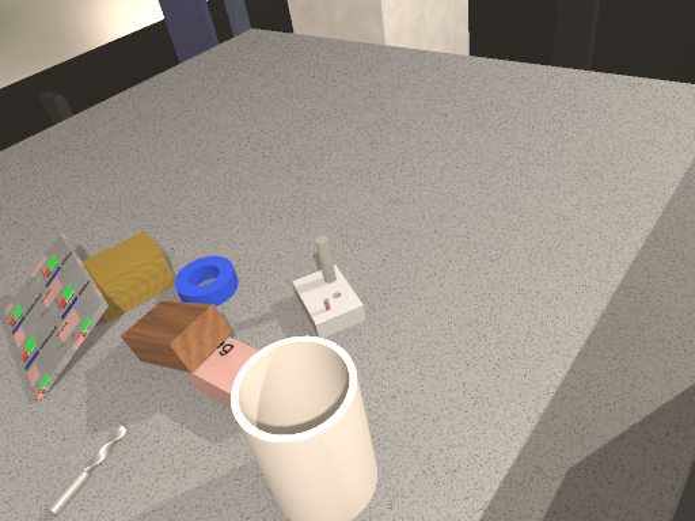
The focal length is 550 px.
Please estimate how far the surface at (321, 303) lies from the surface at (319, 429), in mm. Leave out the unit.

210

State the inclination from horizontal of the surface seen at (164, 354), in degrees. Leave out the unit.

90

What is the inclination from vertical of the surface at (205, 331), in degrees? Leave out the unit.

21

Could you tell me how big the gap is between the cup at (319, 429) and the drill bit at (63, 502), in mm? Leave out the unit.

134

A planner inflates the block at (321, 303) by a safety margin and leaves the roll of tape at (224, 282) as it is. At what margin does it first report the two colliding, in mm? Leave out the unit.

67

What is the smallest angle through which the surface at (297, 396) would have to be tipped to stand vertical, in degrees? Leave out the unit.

0

